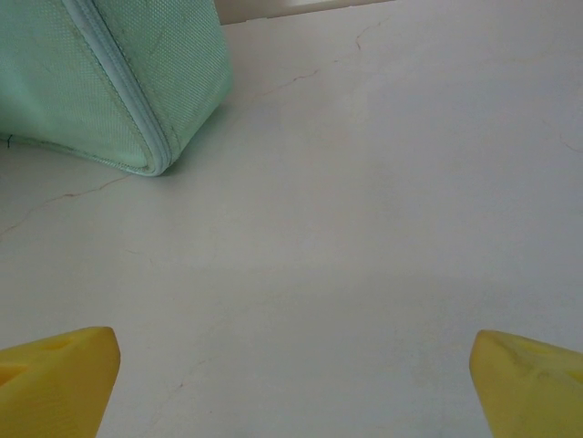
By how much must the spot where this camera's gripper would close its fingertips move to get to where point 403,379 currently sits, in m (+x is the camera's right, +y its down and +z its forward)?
(0.044, 0.030, 0.047)

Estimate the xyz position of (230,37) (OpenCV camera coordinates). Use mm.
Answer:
(-57, -177, 347)

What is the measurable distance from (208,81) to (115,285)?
132mm

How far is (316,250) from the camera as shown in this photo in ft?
0.603

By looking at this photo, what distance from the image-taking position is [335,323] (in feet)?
0.523

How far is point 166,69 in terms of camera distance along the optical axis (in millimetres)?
189

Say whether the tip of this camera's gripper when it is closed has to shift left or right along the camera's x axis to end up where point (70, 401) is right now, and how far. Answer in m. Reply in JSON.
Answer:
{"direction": "left", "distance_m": 0.048}

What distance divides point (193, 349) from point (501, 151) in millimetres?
197

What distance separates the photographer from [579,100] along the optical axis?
219 millimetres

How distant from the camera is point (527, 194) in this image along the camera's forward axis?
0.604 ft

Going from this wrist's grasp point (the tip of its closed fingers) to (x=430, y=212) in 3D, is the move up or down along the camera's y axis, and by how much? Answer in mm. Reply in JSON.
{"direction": "up", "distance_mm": 37}

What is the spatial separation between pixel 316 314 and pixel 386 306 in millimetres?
32

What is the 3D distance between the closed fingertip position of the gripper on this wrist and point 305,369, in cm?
6.3

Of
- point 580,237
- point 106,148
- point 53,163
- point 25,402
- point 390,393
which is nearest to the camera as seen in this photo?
point 25,402

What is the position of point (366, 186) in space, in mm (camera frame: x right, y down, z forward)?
(44, -18, 204)

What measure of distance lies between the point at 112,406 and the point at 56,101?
15.5 cm

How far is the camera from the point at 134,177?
24.0cm

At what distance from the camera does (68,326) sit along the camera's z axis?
0.590 feet

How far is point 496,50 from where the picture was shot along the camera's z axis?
266 millimetres

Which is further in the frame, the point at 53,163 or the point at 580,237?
the point at 53,163

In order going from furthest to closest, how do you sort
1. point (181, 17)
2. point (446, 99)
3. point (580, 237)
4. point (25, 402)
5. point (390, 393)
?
point (446, 99), point (181, 17), point (580, 237), point (390, 393), point (25, 402)

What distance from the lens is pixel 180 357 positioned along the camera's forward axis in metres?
0.161

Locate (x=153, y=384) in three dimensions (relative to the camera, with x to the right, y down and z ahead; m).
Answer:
(-0.060, 0.072, 0.155)

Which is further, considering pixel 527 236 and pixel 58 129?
pixel 58 129

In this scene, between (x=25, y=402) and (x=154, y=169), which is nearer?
(x=25, y=402)

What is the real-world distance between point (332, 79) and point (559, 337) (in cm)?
21.9

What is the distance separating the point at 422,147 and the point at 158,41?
15.8cm
